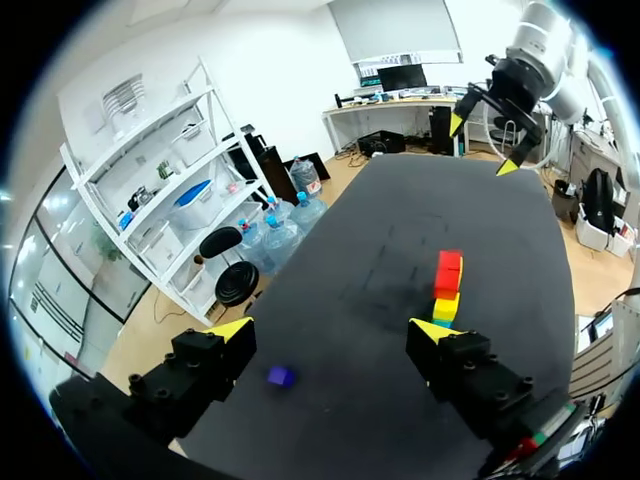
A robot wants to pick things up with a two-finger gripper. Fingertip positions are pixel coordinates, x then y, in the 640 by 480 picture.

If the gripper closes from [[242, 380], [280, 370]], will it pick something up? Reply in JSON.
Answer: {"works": false, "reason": "finger_hits_object"}

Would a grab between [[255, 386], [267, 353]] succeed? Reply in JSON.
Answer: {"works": false, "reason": "misses"}

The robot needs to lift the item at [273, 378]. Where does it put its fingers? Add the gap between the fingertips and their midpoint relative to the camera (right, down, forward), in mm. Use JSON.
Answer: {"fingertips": [[273, 395], [298, 362]], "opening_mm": 79, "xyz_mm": [-76, 231, 303]}

